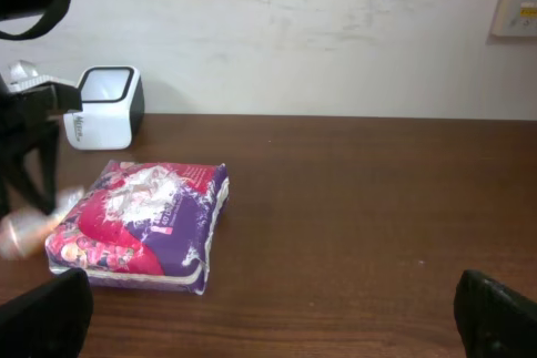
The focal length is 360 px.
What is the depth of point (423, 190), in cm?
43.2
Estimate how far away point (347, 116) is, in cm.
62.3
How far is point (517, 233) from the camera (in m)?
0.37
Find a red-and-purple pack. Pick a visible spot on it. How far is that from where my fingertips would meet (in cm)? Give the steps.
Where the fingertips would meet: at (267, 289), depth: about 9.5 cm
Red-and-purple pack: at (132, 235), depth: about 27.4 cm
Forward = object depth - fingertip depth = 27.4 - 9.5 = 17.9 cm
Right of the fingertips: about -10.4 cm
Down from the fingertips: about 2.5 cm
Distance = sqrt(forward^2 + right^2 + down^2) = sqrt(17.9^2 + (-10.4)^2 + 2.5^2) = 20.9 cm
